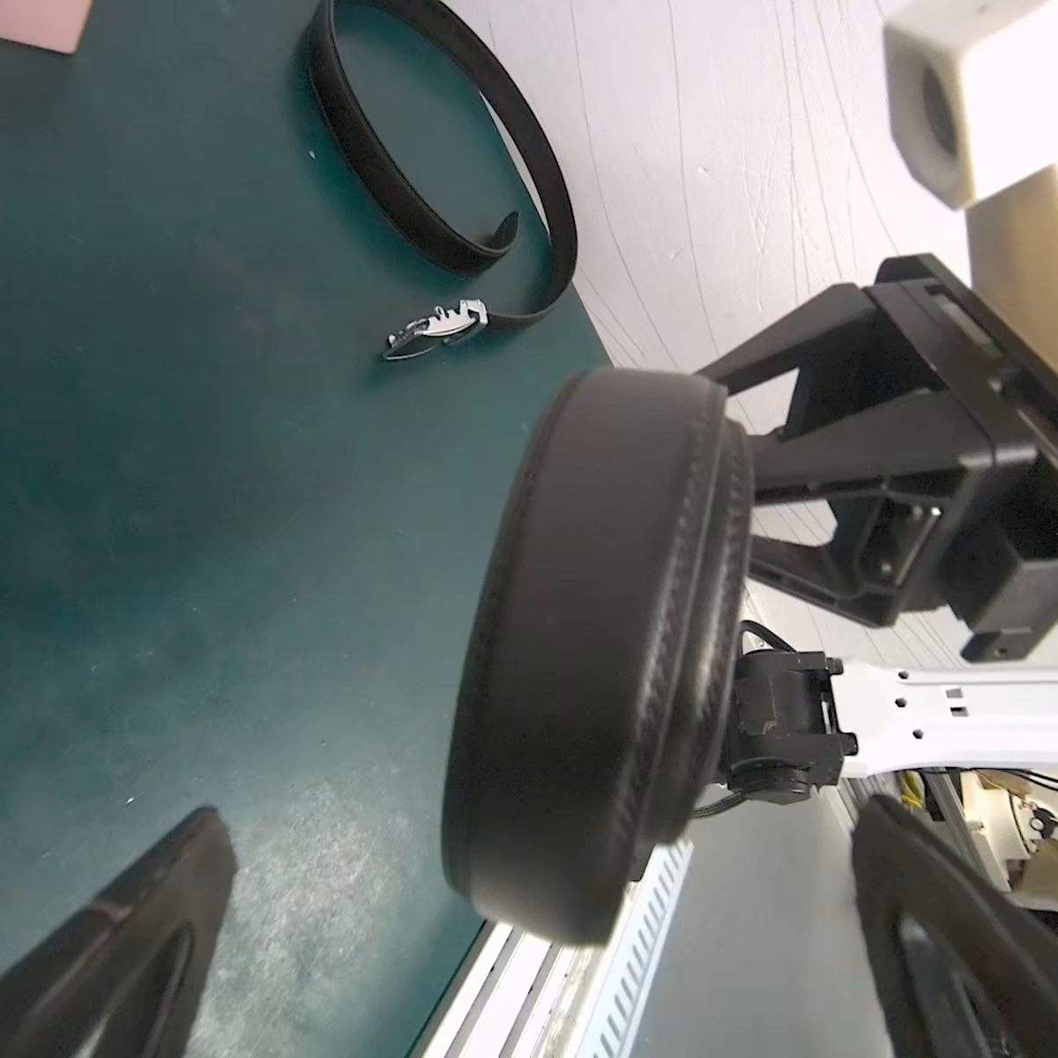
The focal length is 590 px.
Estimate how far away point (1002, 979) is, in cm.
6.5
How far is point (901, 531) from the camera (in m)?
0.160
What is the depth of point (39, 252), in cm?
25.6
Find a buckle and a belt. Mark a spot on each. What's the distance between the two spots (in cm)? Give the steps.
Buckle: at (454, 324), depth ~ 40.4 cm
Belt: at (454, 251), depth ~ 45.6 cm
Difference in the image plane ~ 6.9 cm
Depth difference = 45.6 - 40.4 = 5.2 cm
Straight-line distance = sqrt(difference in the image plane**2 + depth difference**2) = sqrt(6.9**2 + 5.2**2) = 8.6 cm
